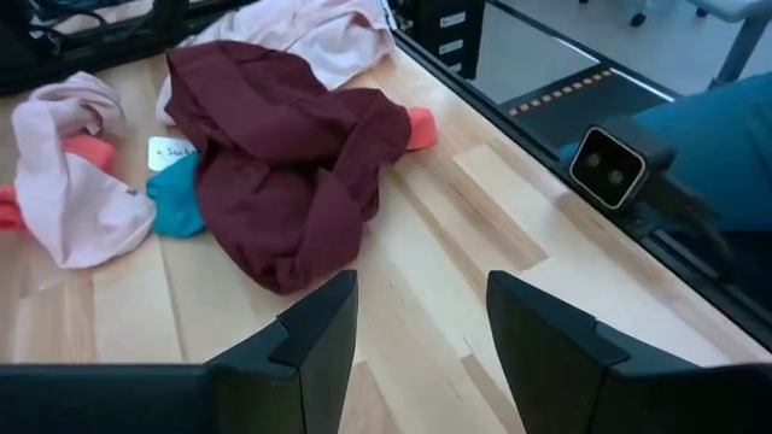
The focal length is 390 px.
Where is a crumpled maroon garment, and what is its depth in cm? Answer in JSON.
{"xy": [290, 157], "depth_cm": 27.5}
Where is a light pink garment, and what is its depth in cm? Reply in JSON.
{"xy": [72, 181], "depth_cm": 26.7}
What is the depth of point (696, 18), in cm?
201.4
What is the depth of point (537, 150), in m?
0.309
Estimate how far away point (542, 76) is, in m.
1.772
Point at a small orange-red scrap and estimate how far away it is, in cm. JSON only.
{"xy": [420, 127], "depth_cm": 30.7}
